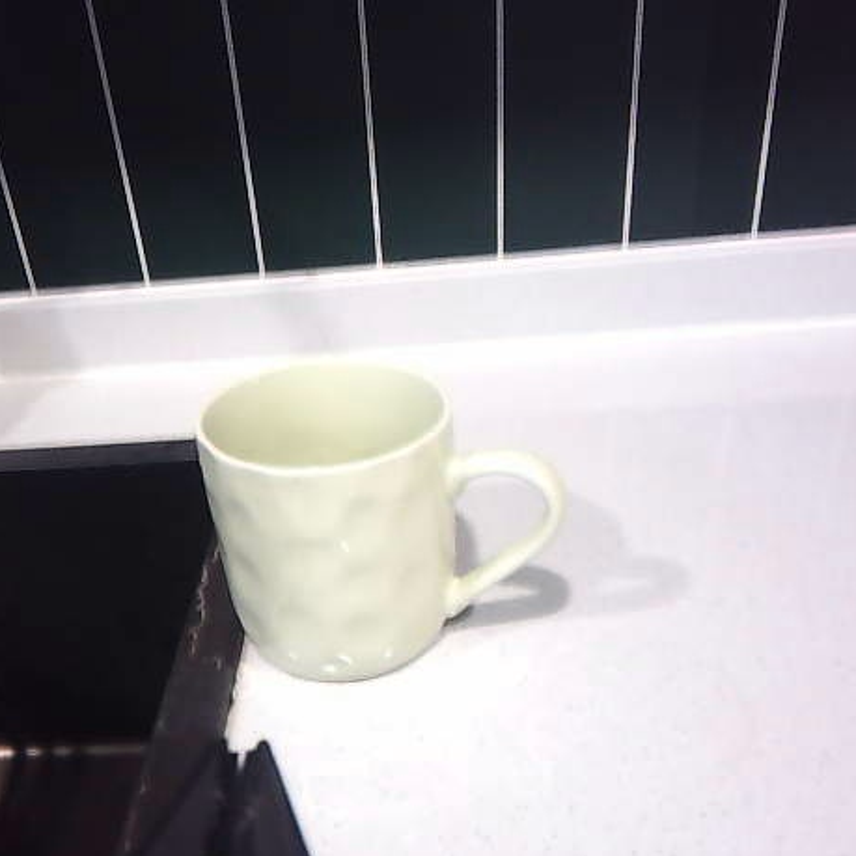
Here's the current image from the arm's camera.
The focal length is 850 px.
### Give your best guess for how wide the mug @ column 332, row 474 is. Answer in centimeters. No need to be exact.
Close to 10 centimeters.

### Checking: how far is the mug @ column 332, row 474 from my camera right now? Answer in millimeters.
It's about 257 millimeters away.

